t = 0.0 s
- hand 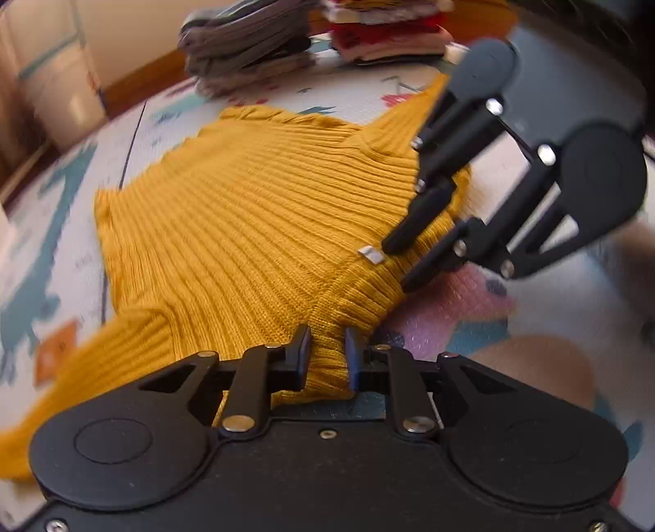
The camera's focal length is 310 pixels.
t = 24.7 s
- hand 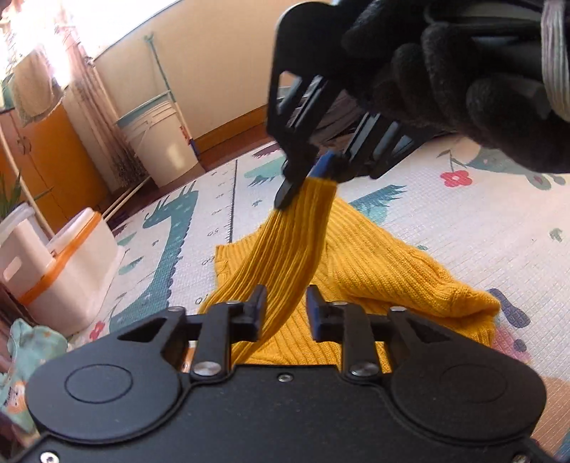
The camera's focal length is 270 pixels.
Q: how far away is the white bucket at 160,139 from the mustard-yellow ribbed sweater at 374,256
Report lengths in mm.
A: about 1273mm
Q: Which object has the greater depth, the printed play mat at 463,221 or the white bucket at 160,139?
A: the white bucket
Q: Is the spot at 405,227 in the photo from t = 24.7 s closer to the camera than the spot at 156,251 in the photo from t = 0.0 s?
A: no
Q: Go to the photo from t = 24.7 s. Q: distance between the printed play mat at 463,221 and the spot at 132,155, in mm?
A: about 1655mm
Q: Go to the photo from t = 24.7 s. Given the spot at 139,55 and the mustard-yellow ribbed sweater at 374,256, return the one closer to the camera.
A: the mustard-yellow ribbed sweater at 374,256
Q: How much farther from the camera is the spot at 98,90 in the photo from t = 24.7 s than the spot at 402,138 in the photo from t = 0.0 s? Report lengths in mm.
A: 898mm
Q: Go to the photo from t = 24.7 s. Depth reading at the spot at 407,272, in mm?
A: about 227mm
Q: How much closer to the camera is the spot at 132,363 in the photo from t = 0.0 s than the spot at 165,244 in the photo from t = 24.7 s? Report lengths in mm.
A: 460mm
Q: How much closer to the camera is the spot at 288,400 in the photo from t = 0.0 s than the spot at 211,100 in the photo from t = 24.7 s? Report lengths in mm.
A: 1283mm
